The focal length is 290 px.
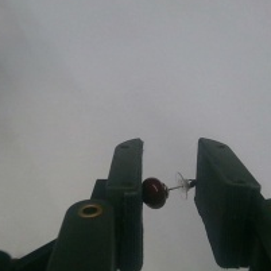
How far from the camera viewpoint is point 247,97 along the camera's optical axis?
11.25 inches

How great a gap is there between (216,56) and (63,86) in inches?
6.47

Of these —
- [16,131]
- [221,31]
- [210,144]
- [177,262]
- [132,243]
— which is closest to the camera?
[132,243]

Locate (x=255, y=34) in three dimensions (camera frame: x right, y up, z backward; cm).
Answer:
(13.7, 11.6, -33.6)

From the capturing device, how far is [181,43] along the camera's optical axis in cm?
32.7

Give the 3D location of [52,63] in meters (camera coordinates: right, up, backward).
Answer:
(-0.088, 0.075, -0.310)

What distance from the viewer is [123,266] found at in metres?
0.074

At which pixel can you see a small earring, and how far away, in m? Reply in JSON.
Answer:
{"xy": [157, 190], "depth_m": 0.085}

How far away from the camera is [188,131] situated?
26.5cm

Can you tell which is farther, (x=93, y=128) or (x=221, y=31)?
(x=221, y=31)

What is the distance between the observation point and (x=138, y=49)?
32.3 cm

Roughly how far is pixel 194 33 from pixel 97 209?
1.018 ft

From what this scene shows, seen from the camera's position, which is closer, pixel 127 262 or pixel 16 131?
pixel 127 262

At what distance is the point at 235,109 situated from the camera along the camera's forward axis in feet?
0.911

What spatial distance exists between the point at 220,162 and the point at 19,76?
26.8 centimetres

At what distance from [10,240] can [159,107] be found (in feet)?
0.553

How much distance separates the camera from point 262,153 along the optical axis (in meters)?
0.252

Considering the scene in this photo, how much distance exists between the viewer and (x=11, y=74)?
0.301 metres
